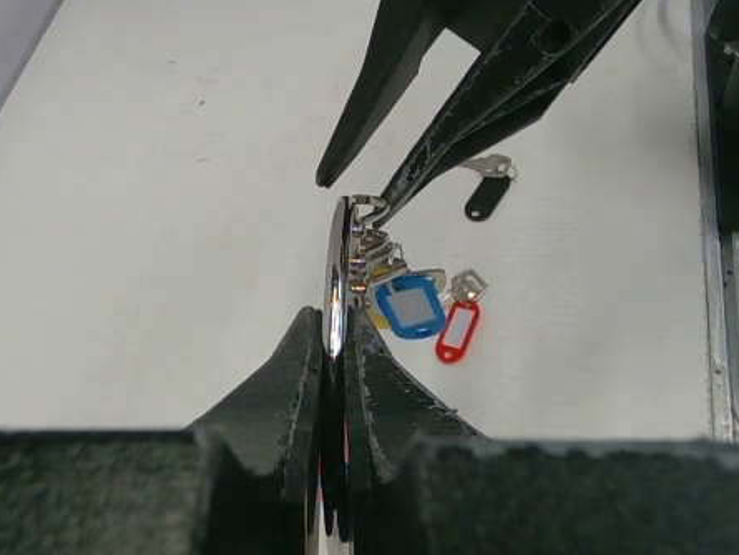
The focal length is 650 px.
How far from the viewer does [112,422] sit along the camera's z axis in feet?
1.618

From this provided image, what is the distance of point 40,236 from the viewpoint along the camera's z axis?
0.600 m

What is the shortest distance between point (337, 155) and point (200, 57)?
1.717 feet

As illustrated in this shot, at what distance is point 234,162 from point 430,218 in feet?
0.640

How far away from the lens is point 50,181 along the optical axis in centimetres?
63.0

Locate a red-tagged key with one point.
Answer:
(457, 329)

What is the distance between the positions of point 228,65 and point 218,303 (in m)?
0.271

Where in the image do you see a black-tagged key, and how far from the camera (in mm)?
[485, 195], 509 mm

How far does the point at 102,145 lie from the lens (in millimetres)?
637

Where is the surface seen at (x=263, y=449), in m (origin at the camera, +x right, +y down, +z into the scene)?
(-0.012, 0.019, 0.072)

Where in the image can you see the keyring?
(337, 261)

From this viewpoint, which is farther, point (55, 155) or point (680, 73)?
point (55, 155)

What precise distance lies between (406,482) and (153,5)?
2.643 feet

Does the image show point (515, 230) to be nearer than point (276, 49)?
Yes

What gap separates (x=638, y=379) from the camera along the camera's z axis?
0.425 meters

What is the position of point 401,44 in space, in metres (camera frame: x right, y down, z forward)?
(0.009, -0.069, 0.188)

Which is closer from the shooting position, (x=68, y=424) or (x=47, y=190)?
(x=68, y=424)

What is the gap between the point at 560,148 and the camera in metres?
0.516

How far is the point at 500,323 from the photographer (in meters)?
0.463

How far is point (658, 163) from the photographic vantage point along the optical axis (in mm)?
492
